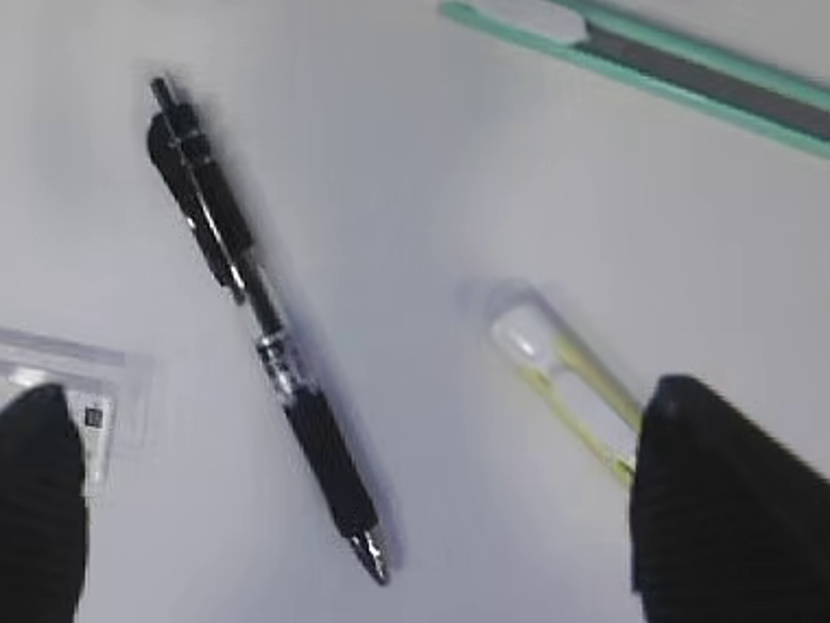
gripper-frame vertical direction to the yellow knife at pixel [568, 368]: down
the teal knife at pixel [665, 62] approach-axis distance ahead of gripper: 15.4 cm
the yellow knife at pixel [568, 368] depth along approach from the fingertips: 12.8 cm
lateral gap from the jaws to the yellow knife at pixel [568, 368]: right: 5.7 cm
